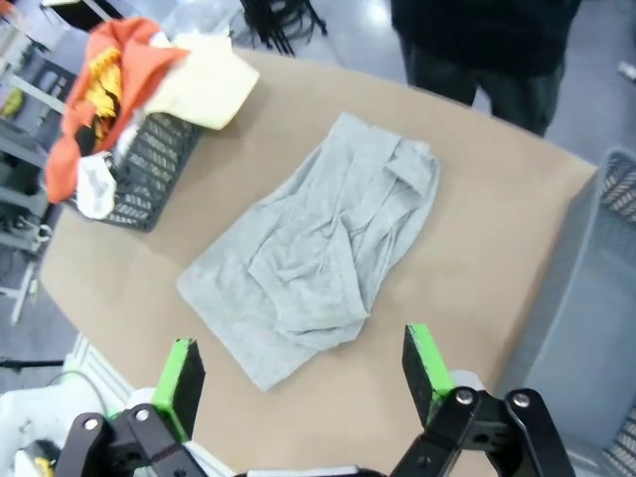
Depth reading at pixel (x=98, y=407)? roughly 663 mm
What's the camera's distance to the empty grey basket located at (x=596, y=307)? roughly 339 mm
Please determine how far apart pixel (x=98, y=407) and the empty grey basket located at (x=596, y=307) are. roughly 948 mm
Find the distance between pixel (x=58, y=52) and the camera. roughly 2534 mm
